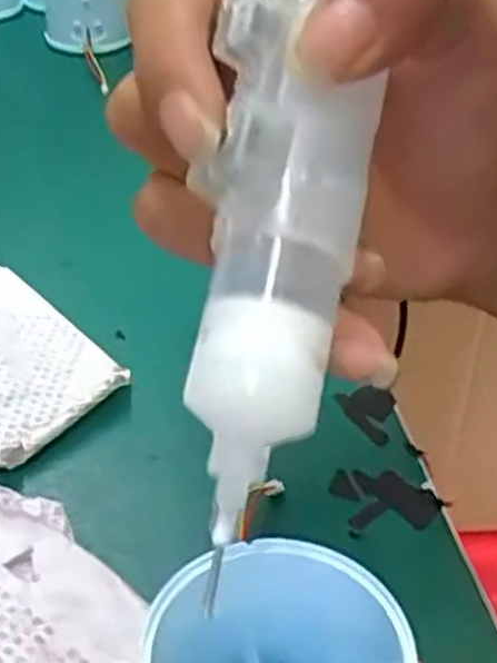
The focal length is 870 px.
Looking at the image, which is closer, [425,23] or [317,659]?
[425,23]

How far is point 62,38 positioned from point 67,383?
12.12 inches

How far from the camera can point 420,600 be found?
0.268 meters

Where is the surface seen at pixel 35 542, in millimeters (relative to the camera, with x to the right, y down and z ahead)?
(-58, 57, 238)

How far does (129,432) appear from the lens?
278mm

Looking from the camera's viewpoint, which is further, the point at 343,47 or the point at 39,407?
the point at 39,407

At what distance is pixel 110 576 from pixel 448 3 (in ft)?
0.534

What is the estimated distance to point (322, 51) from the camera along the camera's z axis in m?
0.165

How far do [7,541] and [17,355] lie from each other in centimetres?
8.0

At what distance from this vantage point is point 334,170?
0.556 ft

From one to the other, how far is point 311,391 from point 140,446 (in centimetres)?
12.5

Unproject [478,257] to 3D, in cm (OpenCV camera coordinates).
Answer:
(6.2, -2.0, 23.4)

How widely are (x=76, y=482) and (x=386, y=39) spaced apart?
0.161 metres

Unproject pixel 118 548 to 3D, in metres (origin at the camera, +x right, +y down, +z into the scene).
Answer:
(-0.036, 0.060, 0.242)

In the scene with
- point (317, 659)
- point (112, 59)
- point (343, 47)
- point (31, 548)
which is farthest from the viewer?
point (112, 59)

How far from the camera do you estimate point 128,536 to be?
24.6 centimetres

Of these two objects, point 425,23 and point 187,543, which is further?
point 187,543

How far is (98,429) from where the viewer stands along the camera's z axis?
27.8cm

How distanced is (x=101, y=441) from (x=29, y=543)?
0.150 ft

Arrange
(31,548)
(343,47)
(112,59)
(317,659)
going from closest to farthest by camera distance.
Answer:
(343,47)
(317,659)
(31,548)
(112,59)

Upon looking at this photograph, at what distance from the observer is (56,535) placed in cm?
24.1

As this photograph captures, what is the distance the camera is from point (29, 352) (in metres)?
0.302

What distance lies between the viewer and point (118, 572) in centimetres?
23.4
